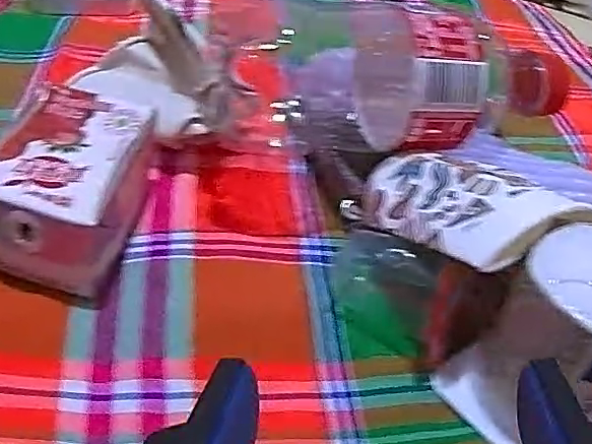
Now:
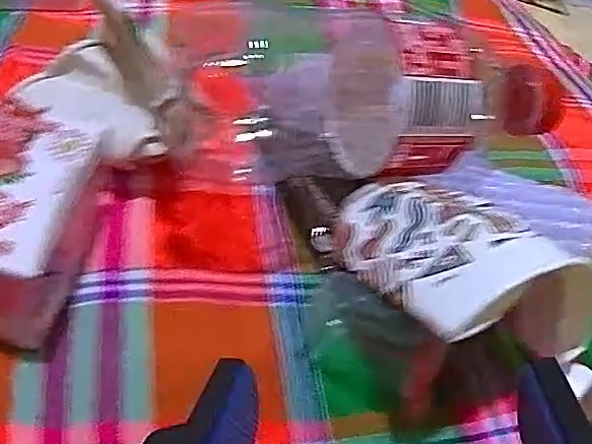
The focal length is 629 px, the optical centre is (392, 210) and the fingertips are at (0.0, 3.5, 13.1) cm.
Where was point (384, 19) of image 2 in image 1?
[401, 11]
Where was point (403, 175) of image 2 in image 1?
[423, 148]
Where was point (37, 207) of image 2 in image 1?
[94, 171]
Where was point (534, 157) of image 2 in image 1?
[550, 142]
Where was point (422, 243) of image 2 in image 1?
[447, 200]
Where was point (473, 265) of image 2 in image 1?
[494, 213]
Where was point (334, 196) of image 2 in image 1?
[360, 169]
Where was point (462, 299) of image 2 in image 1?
[486, 241]
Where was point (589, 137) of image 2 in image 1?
out of view
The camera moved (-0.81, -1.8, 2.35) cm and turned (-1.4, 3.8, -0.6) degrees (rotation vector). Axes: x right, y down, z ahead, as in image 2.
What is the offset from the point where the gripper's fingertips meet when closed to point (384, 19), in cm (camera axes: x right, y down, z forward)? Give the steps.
Same point in image 1: (401, 11)
Lens distortion: too large to triangulate
Estimated depth ≈ 20.4 cm
Right of the camera ≈ -0.3 cm
Down from the camera ≈ -6.4 cm
Offset = (right, down, depth) - fingertips = (-0.3, -6.4, 20.4) - (0.0, 3.5, 13.1) = (-0.3, -9.9, 7.3) cm
Between the fingers? no
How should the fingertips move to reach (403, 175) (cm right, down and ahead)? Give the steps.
Same point in image 1: (423, 148)
Lens distortion: small
With the camera's turn undone = (423, 148) rotated by (1.4, -3.8, 0.6) degrees = (382, 133)
Disparity in y = 133 - 175 = -42 px
Pixels from centre = 133 - 210 = -77 px
Depth = (focal length · move down - pixels from centre · move ahead) / disparity = (629 · (-1.8) - (-77) · 2.35) / (-42) = (-1132.2 - (-180.95)) / (-42) = -951.25 / (-42) = 22.6 cm
Right of the camera = (x - centre x) · depth / focal length = (403 - 392) · 22.6 / 629 = 0.4 cm
Down from the camera = (y - centre y) · depth / focal length = (175 - 210) · 22.6 / 629 = -1.3 cm
Offset = (right, down, depth) - fingertips = (0.4, -1.3, 22.6) - (0.0, 3.5, 13.1) = (0.4, -4.8, 9.5) cm
Between the fingers? no
